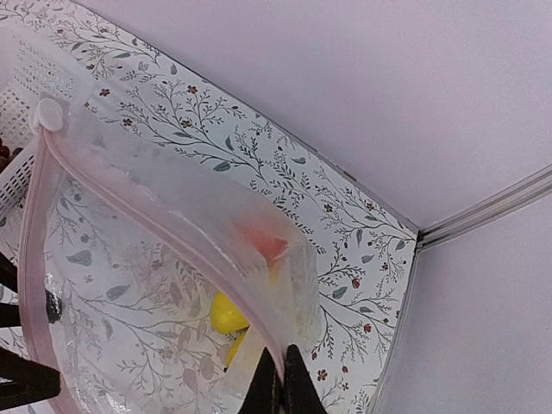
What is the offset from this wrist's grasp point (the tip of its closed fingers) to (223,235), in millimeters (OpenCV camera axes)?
(-69, -14, 274)

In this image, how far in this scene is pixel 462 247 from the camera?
1.530 ft

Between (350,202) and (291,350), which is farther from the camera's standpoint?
(350,202)

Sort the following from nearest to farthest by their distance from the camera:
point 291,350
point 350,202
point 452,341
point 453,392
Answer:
point 291,350, point 453,392, point 452,341, point 350,202

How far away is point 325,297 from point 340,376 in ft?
0.391

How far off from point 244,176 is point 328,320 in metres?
0.241

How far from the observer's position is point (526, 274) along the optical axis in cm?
31.0

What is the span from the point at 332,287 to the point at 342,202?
0.147 meters

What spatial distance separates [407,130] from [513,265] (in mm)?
270

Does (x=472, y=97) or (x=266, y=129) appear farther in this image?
(x=266, y=129)

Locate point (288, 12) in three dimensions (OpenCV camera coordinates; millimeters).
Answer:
(15, -263, 342)

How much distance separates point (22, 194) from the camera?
27.8 cm

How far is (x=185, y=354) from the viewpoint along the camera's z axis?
301 millimetres

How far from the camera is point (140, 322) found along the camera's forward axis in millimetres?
295

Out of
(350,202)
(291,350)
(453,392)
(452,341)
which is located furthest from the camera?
(350,202)

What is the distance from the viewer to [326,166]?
1.643 feet

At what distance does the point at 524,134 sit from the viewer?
1.027 feet

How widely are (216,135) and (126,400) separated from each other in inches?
15.06

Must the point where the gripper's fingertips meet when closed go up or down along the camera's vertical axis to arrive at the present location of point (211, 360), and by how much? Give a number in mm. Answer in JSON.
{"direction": "down", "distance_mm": 131}

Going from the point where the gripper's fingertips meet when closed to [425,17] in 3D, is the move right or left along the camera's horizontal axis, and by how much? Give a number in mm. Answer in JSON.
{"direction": "right", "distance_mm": 178}

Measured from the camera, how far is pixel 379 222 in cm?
50.3

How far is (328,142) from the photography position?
0.499 meters

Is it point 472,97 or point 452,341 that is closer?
point 472,97

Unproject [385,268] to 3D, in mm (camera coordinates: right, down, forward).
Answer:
(183, 107, 469)

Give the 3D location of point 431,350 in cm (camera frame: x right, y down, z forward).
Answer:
(24.9, 23.4, 38.9)

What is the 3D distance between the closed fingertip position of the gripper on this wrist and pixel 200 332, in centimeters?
26.3

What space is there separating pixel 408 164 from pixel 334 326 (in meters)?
0.287
